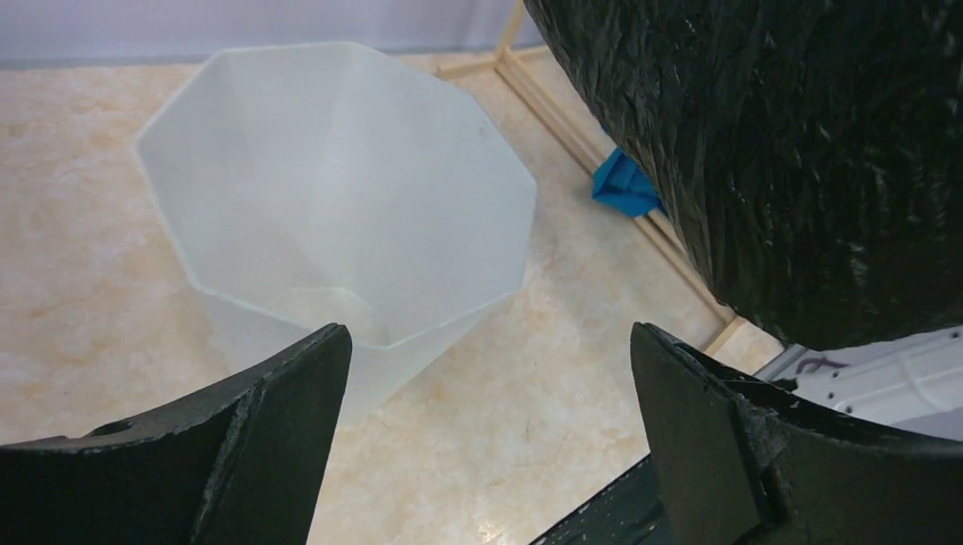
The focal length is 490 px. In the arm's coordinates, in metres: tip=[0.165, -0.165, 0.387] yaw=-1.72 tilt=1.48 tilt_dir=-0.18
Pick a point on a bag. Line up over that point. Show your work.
Bag: at (795, 148)
Going straight down, the gripper lands at: (338, 516)
Offset right in the image: about 0.039 m
Offset up in the image: about 0.012 m
Image right, in the arm's axes = (cos(yaw), sin(yaw)) = (cos(-1.72), sin(-1.72)) = (-0.149, -0.989)
Image up, in the arm's axes = (-sin(yaw), cos(yaw)) = (0.989, -0.149)
Move = offset right * image right + offset up * image up = 0.039 * (-0.149, -0.989) + 0.012 * (0.989, -0.149) = (0.006, -0.040) m
Goal = tip + move = (0.165, -0.165) + (0.006, -0.040) = (0.171, -0.205) m
Length of the move = sqrt(0.006^2 + (-0.040)^2) = 0.040 m
Lined up to begin with (within 0.02 m)? 0.040 >= 0.02, so no
